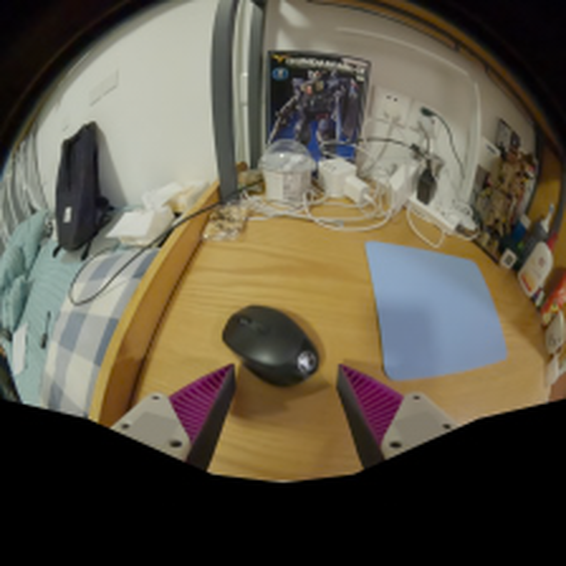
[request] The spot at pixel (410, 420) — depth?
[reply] approximately 7.5 cm
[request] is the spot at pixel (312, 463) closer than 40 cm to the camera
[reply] yes
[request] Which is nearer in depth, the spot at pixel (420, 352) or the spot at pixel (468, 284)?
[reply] the spot at pixel (420, 352)
